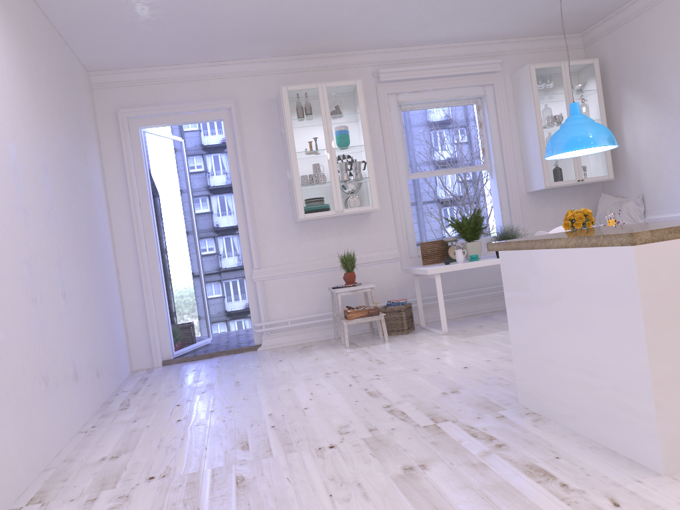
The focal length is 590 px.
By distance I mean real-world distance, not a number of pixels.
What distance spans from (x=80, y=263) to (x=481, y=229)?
3657mm

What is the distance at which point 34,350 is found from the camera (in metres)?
3.14

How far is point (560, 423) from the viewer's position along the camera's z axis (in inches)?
105

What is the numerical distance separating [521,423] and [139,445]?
80.0 inches

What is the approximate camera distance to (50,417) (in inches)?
128

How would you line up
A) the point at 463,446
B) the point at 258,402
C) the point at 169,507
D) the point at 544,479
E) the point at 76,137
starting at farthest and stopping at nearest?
the point at 76,137
the point at 258,402
the point at 463,446
the point at 169,507
the point at 544,479

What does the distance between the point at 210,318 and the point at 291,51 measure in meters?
4.73

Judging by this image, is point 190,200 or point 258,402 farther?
point 190,200

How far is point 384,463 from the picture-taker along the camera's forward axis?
248 centimetres

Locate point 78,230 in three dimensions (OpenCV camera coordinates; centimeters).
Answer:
(-197, -19, 445)

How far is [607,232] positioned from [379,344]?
325 cm

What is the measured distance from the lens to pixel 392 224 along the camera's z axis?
628cm

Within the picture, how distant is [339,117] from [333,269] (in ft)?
5.05

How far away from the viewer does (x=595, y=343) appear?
231 cm

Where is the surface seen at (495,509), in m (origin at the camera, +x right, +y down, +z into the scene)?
(0.52, 0.84, 1.95)

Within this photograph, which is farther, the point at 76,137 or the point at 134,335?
the point at 134,335

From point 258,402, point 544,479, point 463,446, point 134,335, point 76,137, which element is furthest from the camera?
point 134,335

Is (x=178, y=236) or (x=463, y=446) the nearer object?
(x=463, y=446)

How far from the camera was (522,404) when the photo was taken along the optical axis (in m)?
3.01

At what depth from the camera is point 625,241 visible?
2048mm

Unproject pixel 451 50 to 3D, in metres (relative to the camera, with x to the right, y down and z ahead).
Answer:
(1.21, -2.22, 6.40)

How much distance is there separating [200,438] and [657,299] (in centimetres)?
236

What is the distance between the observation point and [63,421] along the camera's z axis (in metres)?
3.46
